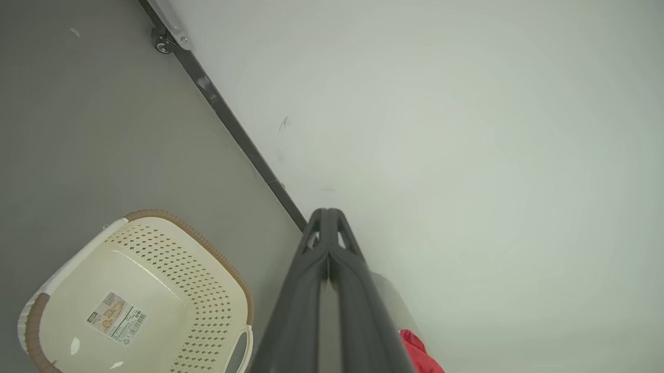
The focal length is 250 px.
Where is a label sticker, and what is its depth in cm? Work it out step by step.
Position in the image: (116, 319)
Edge pixels: (97, 306), (137, 332)
Apparent size = sqrt((137 - 97)**2 + (332 - 306)**2) = 48 px
True size ~ 8.0 cm
Distance from the camera = focal length * true size / apparent size = 250 * 8.0 / 48 = 41.7 cm
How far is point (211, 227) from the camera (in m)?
0.656
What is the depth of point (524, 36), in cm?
56.4
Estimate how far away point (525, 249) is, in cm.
92.1
